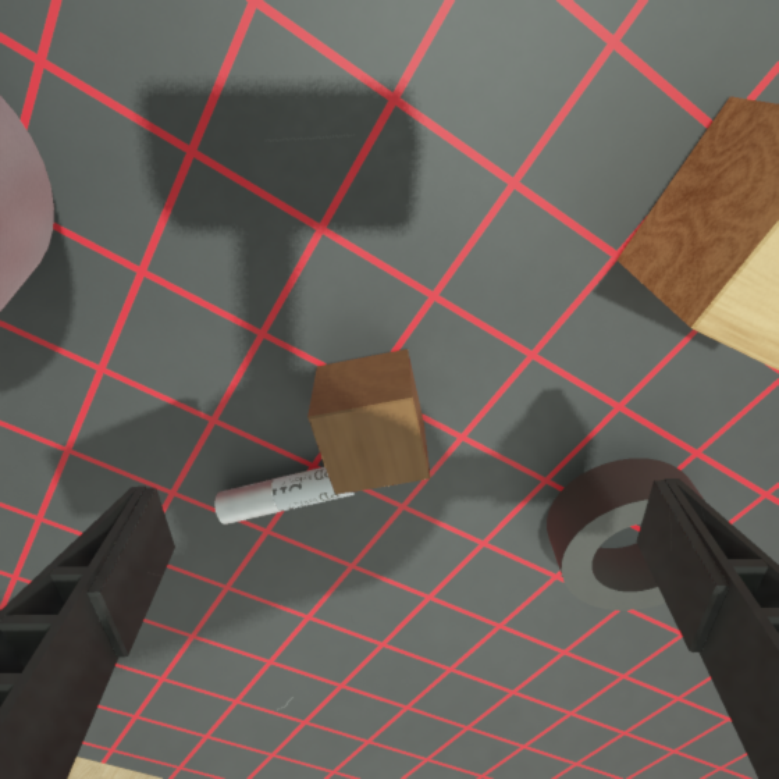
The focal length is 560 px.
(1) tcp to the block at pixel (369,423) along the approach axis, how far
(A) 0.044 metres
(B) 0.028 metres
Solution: (B)
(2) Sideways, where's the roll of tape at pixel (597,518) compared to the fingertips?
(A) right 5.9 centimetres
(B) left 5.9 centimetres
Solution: (A)
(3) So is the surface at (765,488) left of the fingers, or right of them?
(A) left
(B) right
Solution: (B)
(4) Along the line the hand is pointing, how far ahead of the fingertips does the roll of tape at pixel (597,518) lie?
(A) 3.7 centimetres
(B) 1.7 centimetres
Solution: (A)
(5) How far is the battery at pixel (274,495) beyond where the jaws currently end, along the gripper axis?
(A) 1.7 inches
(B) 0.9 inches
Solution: (A)
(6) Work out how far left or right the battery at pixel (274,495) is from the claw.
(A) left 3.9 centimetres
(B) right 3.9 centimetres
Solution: (A)
